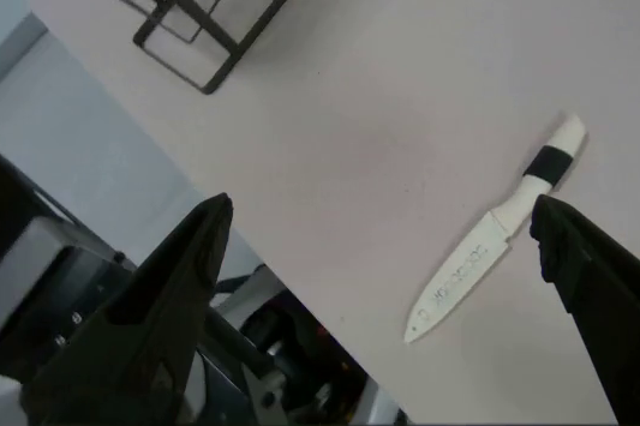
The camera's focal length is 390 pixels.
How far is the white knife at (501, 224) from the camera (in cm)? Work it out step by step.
Physical size ≈ 19.5 cm
Opposite edges: (405, 338), (584, 128)
Size in the image = √((584 - 405)² + (338 - 128)²) = 276 px
Depth = focal length · physical size / size in the image = 390 · 19.5 / 276 = 27.6 cm
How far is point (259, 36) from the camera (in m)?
0.361
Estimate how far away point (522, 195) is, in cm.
27.0
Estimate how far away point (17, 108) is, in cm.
152.5
